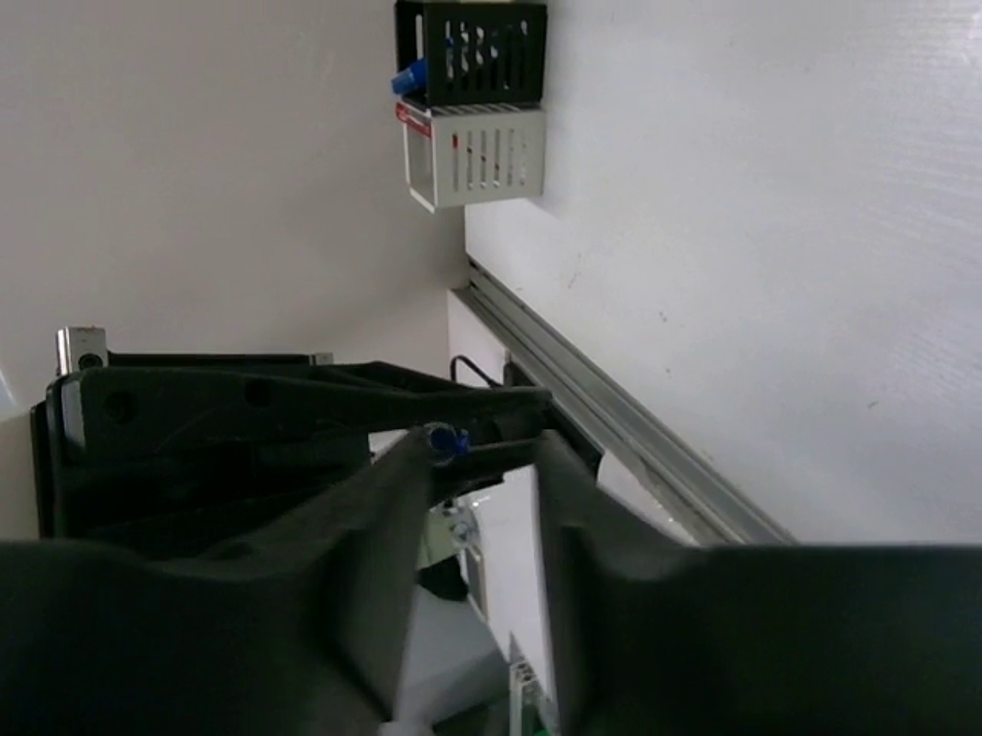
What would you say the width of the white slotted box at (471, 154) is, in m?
around 0.081 m
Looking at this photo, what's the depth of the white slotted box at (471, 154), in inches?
around 20.2 in
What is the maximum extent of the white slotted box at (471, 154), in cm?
around 13.1 cm
